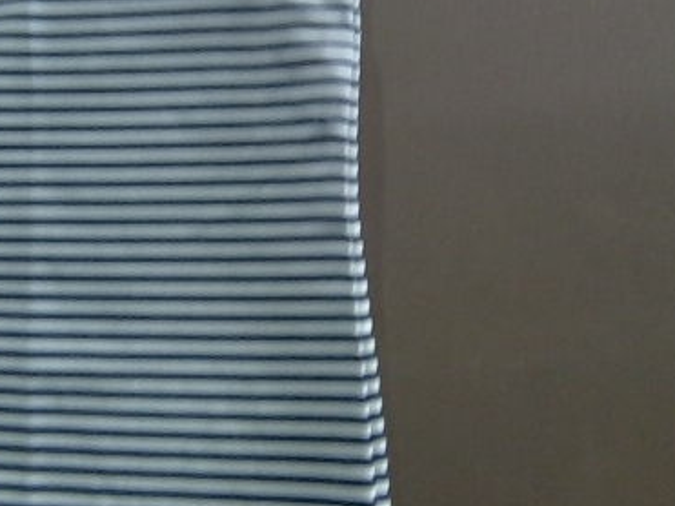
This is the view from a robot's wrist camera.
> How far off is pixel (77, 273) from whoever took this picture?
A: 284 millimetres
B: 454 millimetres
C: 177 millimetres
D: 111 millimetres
A
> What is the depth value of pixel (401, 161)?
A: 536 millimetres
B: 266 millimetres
B
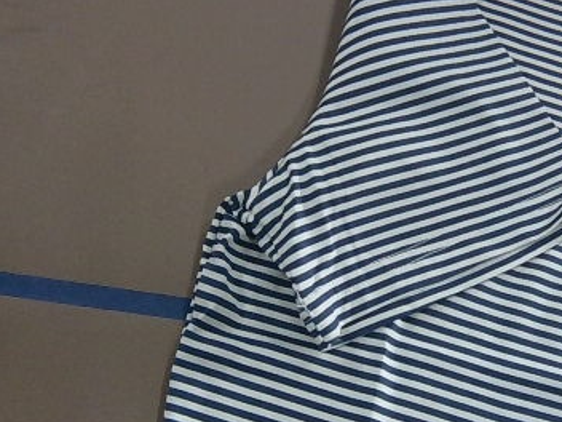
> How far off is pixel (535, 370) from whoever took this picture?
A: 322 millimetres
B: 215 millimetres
A
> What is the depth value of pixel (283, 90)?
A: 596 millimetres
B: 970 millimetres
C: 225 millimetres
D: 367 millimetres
D
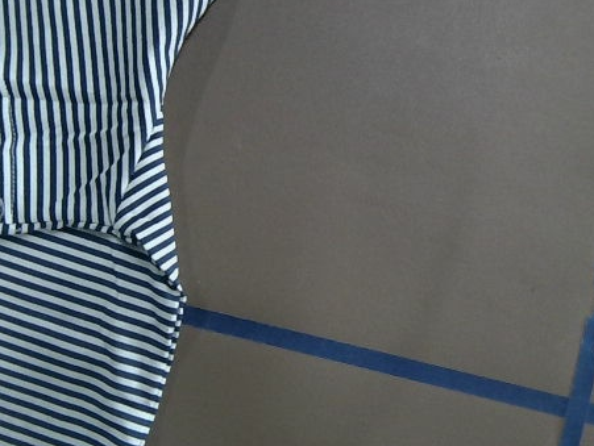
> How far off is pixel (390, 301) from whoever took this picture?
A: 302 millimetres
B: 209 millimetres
A
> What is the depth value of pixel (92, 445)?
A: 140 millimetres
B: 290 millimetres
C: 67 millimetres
B
